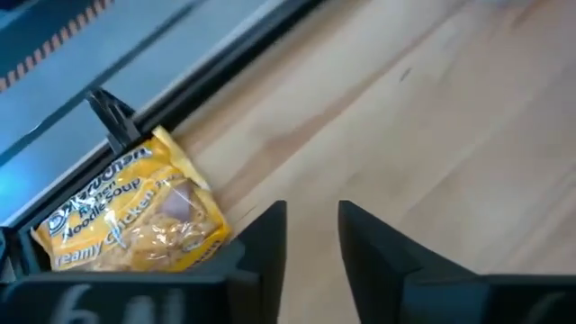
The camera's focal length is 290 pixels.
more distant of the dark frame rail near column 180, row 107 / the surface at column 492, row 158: the dark frame rail near column 180, row 107
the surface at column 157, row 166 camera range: 9 inches
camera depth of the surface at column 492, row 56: 9 inches
